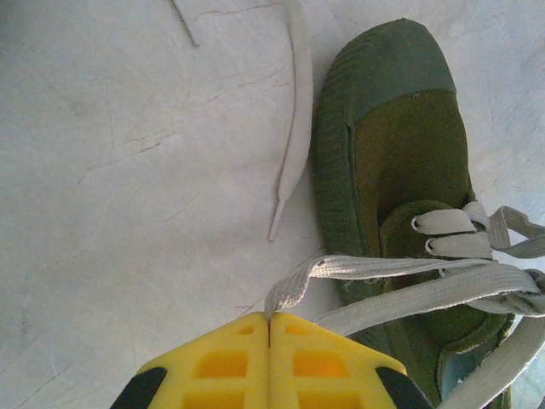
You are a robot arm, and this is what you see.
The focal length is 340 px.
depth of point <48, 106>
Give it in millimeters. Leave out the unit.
107
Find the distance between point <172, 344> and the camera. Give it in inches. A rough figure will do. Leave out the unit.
5
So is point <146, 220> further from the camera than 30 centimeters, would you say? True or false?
false
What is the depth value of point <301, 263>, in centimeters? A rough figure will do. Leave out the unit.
17
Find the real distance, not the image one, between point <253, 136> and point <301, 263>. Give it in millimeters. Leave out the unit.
66
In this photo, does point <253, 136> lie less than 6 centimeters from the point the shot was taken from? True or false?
false
